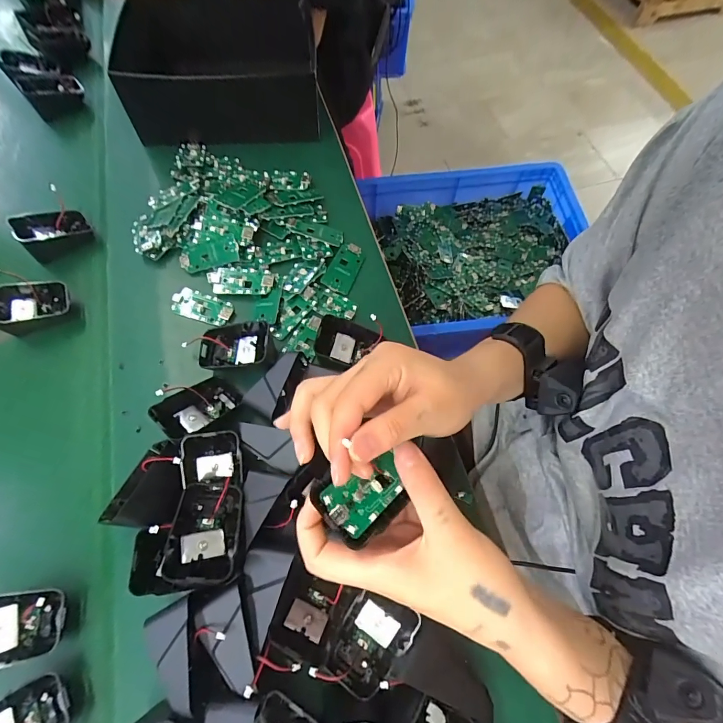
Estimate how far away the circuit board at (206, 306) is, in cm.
39.5
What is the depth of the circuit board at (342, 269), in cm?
42.2
